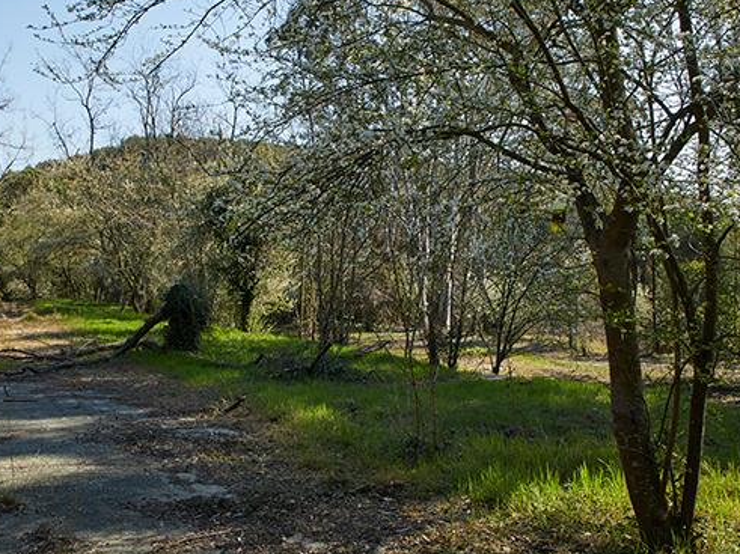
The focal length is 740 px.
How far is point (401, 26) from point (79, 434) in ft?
21.6

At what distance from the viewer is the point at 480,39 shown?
4.37 metres

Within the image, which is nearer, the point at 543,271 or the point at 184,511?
the point at 184,511

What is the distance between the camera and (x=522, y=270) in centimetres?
1295

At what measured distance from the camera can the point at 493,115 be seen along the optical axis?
4.05 m

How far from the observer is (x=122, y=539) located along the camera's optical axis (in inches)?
205

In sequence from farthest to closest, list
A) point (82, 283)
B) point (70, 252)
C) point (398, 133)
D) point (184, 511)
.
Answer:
point (82, 283)
point (70, 252)
point (184, 511)
point (398, 133)

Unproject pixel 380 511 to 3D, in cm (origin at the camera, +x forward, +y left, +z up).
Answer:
(589, -8, -187)

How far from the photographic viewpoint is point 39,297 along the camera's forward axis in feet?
158

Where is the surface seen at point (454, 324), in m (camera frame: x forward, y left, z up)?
(16.61, -1.88, -1.06)

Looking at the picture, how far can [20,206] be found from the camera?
40.7 metres

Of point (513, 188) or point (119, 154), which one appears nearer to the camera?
point (513, 188)

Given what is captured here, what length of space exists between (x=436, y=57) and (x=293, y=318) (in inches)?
946

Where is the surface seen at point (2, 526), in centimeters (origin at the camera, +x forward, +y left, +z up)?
(535, 272, -185)

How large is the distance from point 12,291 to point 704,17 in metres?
48.3

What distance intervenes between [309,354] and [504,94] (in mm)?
11210

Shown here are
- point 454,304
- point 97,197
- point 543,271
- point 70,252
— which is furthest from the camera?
point 70,252

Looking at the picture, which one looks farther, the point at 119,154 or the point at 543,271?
the point at 119,154

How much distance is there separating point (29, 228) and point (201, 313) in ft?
88.9

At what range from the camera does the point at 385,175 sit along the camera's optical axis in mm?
5077

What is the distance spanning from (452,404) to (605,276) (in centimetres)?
619

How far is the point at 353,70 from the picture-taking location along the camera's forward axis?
4.50 meters

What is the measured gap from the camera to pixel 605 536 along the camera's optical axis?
4.84 m
